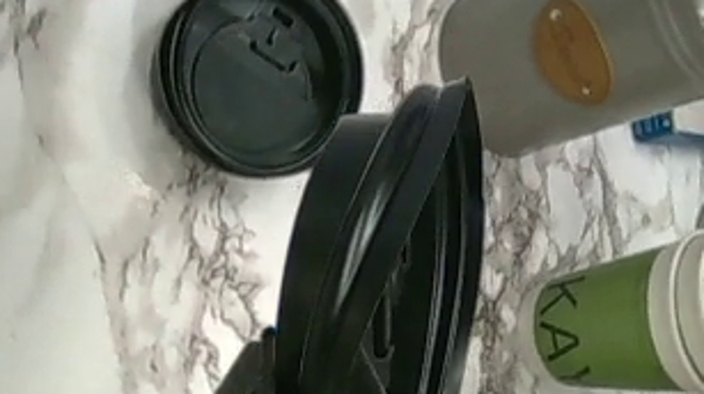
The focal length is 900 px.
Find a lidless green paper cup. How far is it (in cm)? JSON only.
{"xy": [592, 314], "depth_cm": 48.8}
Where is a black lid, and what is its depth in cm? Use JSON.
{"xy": [260, 67], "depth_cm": 40.5}
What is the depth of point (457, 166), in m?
0.149
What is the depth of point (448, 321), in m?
0.161
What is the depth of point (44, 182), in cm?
36.1
